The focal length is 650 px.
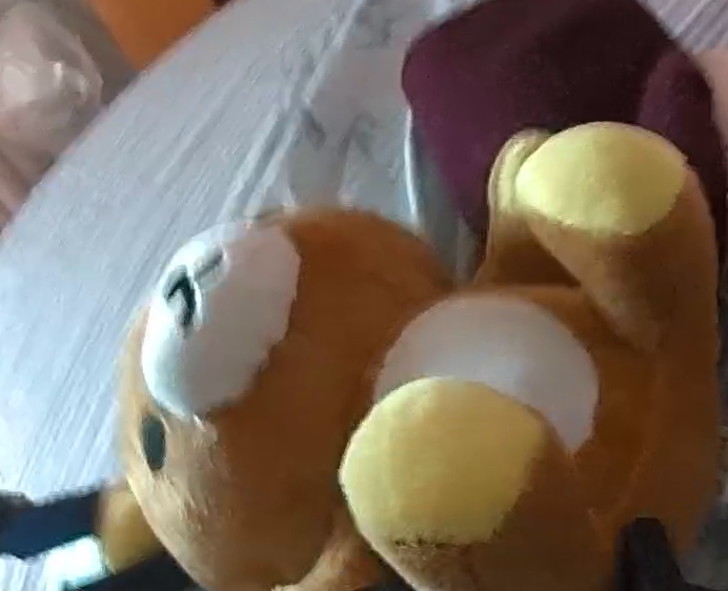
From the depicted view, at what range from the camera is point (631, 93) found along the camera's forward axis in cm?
19.2

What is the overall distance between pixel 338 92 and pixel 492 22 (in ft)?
0.497

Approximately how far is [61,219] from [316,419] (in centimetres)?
39.1

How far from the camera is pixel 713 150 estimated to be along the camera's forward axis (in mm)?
170

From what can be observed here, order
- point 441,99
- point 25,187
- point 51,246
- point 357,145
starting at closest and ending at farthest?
point 441,99 → point 357,145 → point 51,246 → point 25,187

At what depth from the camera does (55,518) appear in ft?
0.667

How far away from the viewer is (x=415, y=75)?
0.254 meters

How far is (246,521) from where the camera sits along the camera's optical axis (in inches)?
5.25

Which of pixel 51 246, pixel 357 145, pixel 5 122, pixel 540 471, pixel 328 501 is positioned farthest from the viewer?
pixel 5 122

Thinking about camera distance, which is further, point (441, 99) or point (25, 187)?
point (25, 187)

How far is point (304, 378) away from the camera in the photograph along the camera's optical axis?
0.440 feet

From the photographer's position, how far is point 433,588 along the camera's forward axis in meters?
0.088

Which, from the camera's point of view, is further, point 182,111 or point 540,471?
point 182,111

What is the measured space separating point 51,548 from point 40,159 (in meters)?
1.207

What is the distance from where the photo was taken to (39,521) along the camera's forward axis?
0.199 metres

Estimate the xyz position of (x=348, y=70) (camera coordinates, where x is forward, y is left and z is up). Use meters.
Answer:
(0.378, 0.014, 0.135)

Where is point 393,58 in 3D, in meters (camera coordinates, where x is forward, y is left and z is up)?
(0.367, -0.012, 0.139)

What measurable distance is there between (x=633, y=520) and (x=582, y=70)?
156 mm

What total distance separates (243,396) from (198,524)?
0.108ft

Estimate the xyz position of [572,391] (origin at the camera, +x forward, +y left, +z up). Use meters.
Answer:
(0.112, -0.037, -0.017)

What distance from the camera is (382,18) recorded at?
40.2 centimetres

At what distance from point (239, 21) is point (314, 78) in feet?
0.554

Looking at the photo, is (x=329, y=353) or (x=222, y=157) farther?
(x=222, y=157)
